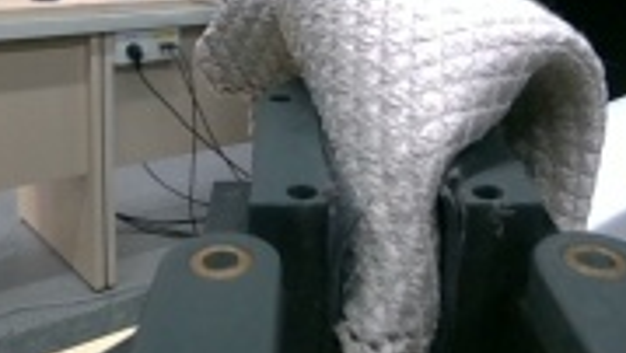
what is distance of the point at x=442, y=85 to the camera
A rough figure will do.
The point at x=442, y=85 sits about 9 centimetres away.
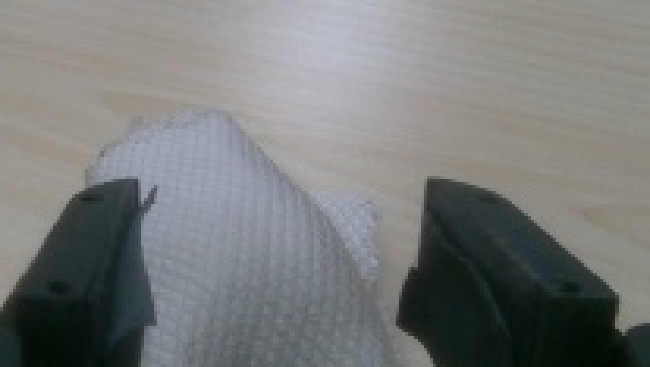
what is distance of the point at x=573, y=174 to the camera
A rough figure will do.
The point at x=573, y=174 sits about 22 centimetres away.
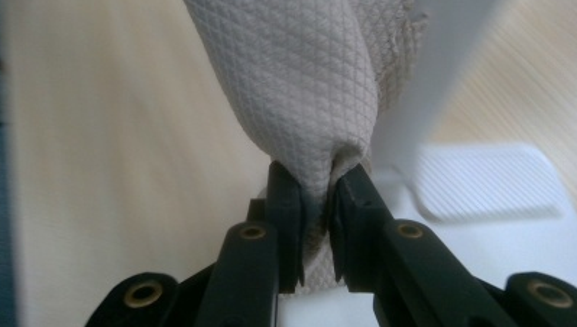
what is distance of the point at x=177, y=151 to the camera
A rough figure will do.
The point at x=177, y=151 sits about 17 centimetres away.
